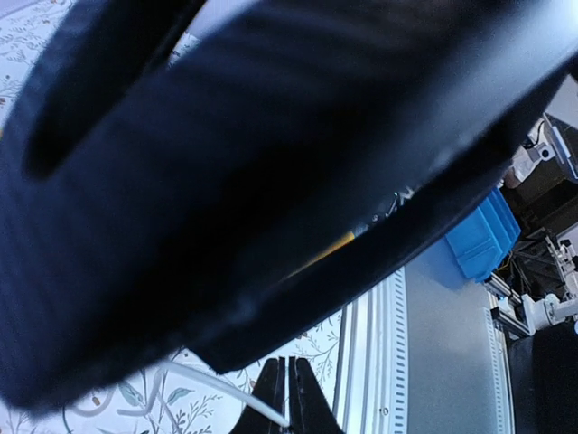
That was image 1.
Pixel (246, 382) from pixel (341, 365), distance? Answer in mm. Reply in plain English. That's roughly 126 mm.
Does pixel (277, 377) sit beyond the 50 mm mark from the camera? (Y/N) Y
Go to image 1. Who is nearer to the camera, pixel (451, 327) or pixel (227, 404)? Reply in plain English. Pixel (227, 404) is in front.
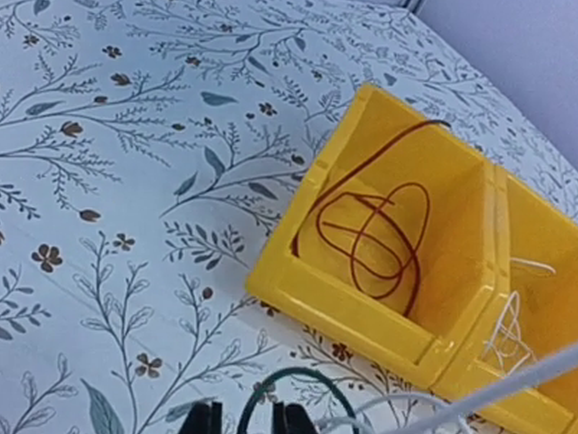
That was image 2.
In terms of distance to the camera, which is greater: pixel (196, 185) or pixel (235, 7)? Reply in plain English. Pixel (235, 7) is deeper.
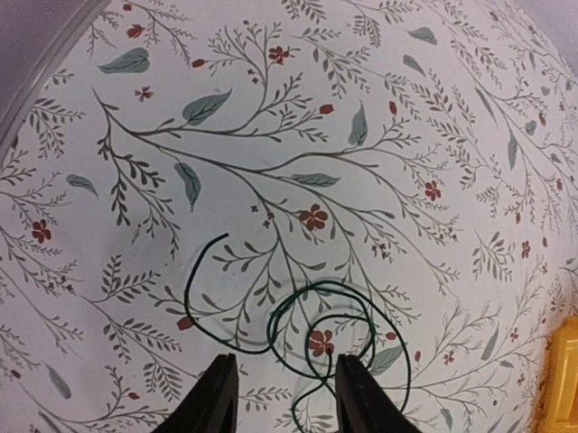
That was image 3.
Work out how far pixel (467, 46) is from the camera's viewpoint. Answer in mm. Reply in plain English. Depth: 224 mm.
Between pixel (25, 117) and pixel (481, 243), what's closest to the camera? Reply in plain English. Pixel (25, 117) sits closer.
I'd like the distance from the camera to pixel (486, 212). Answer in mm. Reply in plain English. Estimated at 210 mm.
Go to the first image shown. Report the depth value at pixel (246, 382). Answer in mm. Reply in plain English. That's 266 mm.
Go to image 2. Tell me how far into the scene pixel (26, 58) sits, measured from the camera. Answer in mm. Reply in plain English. 329 mm.
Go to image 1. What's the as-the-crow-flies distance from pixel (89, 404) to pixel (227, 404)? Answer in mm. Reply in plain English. My estimate is 125 mm.
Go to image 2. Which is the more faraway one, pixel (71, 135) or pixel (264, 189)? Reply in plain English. pixel (264, 189)
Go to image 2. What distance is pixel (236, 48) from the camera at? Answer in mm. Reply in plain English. I'd say 464 mm.
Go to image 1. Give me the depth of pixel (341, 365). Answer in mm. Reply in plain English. Roughly 334 mm from the viewpoint.
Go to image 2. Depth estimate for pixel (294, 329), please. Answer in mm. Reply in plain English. That's 282 mm.
